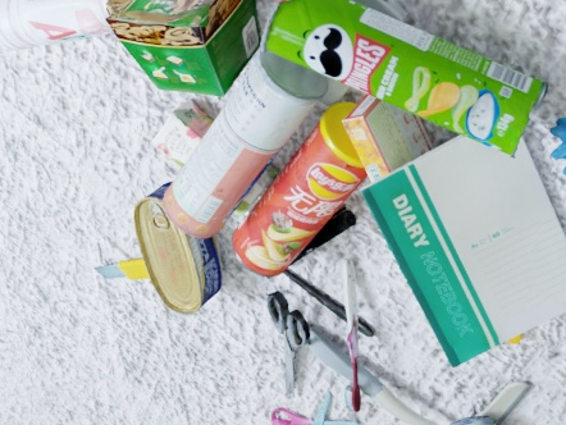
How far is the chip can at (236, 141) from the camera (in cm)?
111.4
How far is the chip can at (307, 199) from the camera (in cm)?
115.6
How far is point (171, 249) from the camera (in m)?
1.288
